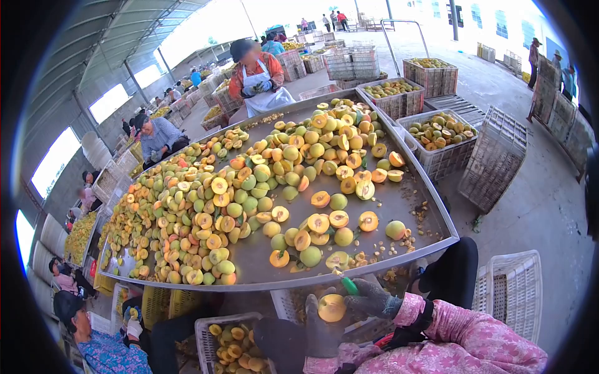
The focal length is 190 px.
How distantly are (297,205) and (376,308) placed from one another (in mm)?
493

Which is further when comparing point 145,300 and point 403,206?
point 145,300

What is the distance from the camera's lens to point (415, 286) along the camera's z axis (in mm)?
627

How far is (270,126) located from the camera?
1.190 metres

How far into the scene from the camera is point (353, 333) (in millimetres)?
475

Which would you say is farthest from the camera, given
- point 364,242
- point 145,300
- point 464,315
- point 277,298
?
point 145,300

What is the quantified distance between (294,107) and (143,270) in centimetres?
131.1

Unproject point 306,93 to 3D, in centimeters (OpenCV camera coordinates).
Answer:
(-1.4, -90.2, 156.8)

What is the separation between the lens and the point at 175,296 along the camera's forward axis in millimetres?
718

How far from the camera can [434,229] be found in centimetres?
50.2

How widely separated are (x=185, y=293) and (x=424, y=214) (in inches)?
47.15

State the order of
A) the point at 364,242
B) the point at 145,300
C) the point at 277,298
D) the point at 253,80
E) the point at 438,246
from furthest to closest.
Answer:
the point at 253,80 → the point at 145,300 → the point at 277,298 → the point at 364,242 → the point at 438,246

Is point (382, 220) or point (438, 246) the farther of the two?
point (382, 220)

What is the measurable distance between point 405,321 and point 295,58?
129.78 inches

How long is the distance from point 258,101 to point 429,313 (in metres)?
1.674

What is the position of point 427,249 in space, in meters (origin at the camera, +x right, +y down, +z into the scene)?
(0.320, 0.152, 0.431)

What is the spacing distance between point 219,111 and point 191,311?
7.060 ft

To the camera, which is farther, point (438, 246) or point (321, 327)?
point (438, 246)

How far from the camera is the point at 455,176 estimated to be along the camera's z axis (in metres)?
0.964

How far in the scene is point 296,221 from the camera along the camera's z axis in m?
0.691

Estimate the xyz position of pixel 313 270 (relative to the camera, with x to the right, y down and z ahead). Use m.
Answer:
(0.014, 0.229, 0.540)

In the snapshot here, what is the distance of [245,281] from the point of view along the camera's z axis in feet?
1.867

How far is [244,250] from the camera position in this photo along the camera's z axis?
66.7 centimetres
